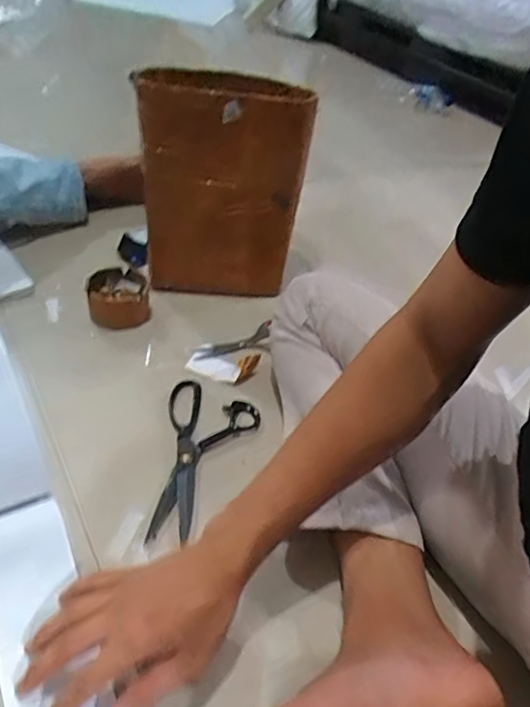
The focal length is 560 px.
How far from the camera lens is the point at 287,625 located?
48.5 cm

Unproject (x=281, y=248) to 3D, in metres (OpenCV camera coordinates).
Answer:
(0.024, -0.150, 0.800)

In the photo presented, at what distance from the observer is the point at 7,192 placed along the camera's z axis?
2.515 feet

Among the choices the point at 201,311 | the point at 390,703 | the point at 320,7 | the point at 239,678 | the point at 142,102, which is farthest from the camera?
the point at 320,7

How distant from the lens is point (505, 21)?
1.50m

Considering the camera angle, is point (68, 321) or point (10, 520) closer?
point (10, 520)

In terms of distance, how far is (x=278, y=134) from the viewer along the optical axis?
0.71 m

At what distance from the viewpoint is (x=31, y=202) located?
811mm

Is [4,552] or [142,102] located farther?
[142,102]

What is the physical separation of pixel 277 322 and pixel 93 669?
1.266 feet

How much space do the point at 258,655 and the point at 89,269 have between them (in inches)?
22.73

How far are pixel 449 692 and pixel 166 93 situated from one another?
0.68 m

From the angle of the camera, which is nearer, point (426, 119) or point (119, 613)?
point (119, 613)

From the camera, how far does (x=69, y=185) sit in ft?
2.79

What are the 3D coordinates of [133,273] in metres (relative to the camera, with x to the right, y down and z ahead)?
(-0.178, -0.109, 0.763)

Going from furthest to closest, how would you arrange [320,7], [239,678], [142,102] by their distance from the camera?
[320,7]
[142,102]
[239,678]

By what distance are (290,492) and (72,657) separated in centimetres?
19.6

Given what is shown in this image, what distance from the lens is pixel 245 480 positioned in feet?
1.97

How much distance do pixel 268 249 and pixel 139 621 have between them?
530mm

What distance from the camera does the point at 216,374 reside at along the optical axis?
693mm

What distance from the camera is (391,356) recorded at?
43.4 centimetres

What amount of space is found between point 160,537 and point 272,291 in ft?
1.38

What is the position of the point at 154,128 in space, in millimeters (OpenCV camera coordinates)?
(-130, -265, 662)
